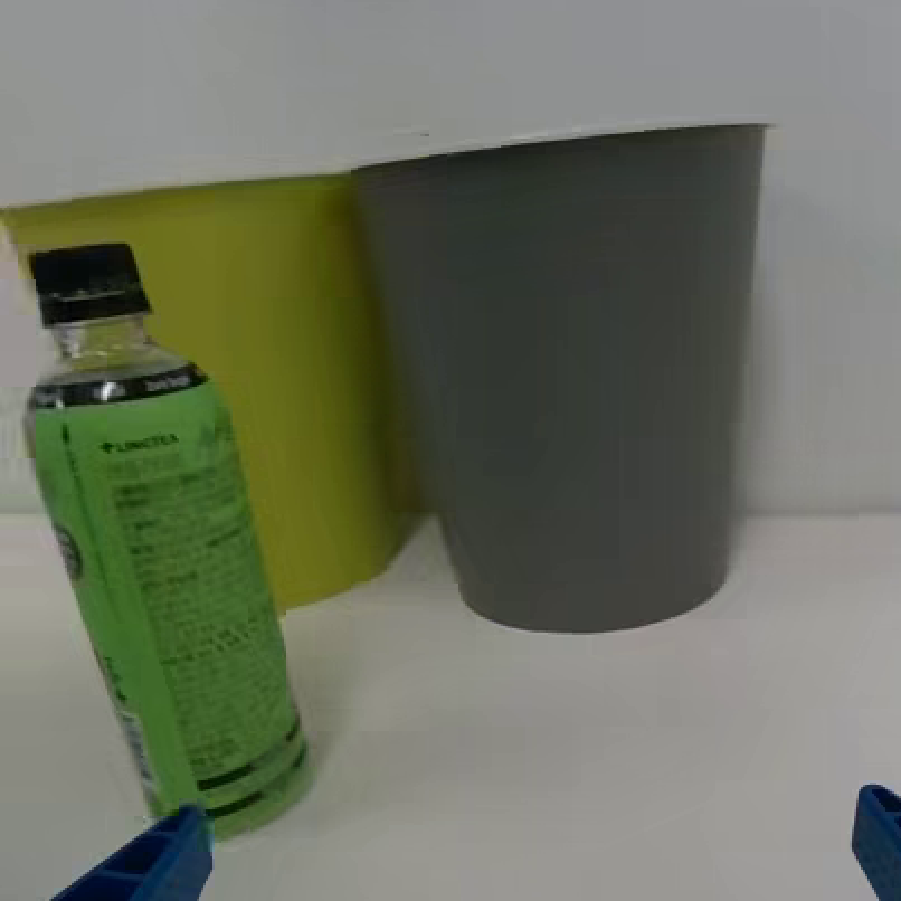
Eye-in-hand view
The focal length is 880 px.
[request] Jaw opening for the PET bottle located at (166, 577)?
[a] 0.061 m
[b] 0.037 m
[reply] [a] 0.061 m
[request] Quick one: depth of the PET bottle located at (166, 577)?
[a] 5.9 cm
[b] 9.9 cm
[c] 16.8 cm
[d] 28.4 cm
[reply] [d] 28.4 cm
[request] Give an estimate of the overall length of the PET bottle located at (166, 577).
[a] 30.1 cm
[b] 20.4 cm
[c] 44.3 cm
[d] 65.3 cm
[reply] [b] 20.4 cm
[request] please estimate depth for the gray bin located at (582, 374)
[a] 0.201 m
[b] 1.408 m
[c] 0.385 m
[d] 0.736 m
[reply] [c] 0.385 m
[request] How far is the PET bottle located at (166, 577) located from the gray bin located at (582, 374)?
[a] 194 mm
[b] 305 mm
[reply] [a] 194 mm
